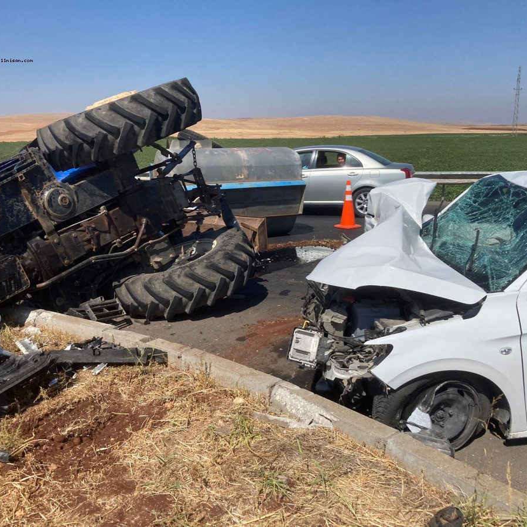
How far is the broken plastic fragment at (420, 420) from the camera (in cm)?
310.7
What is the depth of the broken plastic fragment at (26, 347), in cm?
448.8
